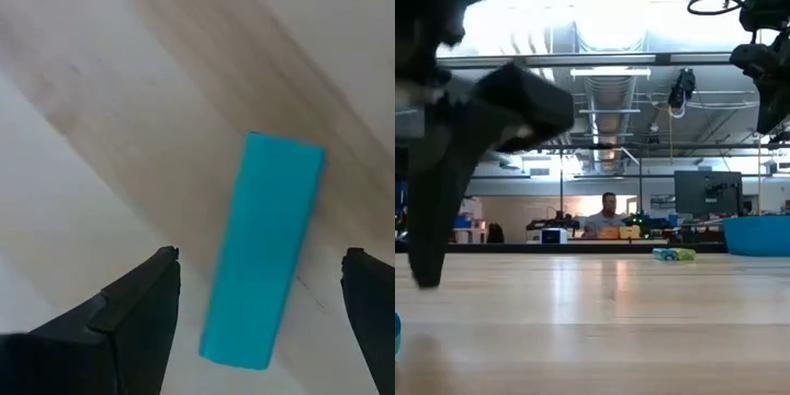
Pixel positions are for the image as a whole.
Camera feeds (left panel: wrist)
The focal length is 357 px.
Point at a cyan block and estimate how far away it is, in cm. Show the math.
Position in the image: (267, 247)
Endpoints: (236, 367), (286, 138)
Size in pixels = √((286 − 236)² + (367 − 138)²) = 234 px
Physical size ≈ 7.5 cm
Distance = focal length × physical size / size in pixels = 357 × 7.5 / 234 = 11.4 cm
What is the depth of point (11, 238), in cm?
12.2
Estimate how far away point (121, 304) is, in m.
0.069
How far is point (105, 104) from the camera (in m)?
0.115
